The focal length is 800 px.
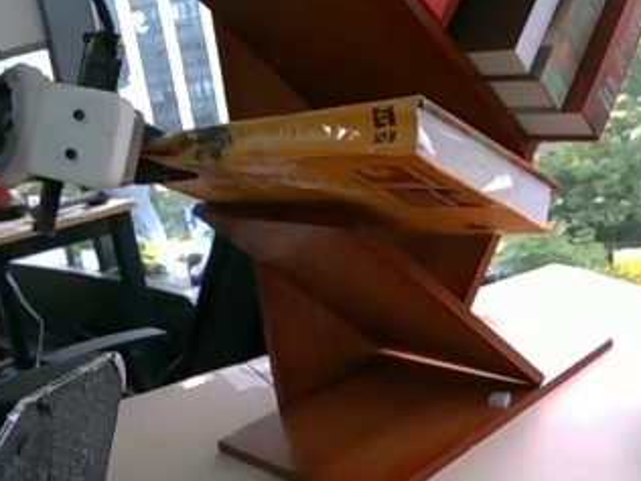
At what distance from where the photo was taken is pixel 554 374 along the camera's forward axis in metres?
0.597

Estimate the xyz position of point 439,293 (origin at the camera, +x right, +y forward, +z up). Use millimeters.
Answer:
(78, 526, -35)

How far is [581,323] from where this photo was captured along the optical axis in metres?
0.711

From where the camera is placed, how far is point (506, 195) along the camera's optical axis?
0.439m

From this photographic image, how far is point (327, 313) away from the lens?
65.1cm

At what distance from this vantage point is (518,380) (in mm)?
599

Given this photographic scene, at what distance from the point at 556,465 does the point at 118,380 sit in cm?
44.5

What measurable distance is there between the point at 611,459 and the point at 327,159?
0.870 ft

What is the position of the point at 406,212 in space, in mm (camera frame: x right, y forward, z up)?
(52, 483, 17)

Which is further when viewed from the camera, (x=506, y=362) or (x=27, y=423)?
(x=506, y=362)

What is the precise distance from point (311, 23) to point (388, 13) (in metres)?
0.056

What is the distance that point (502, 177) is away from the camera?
1.422ft

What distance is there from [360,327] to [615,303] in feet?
0.863

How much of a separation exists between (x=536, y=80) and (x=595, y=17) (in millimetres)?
66

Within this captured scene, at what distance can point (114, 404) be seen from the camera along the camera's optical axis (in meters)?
0.099

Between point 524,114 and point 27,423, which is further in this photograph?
point 524,114

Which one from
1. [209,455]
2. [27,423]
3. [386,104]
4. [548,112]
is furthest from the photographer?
[209,455]

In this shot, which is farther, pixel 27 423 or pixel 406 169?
pixel 406 169

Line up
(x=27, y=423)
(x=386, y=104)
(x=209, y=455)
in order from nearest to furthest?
(x=27, y=423)
(x=386, y=104)
(x=209, y=455)

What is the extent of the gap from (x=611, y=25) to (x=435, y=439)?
282mm

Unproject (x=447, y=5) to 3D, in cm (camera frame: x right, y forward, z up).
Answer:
(6.8, 43.4, 12.5)

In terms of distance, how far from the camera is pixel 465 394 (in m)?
0.595

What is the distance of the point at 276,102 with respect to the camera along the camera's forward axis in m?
0.543
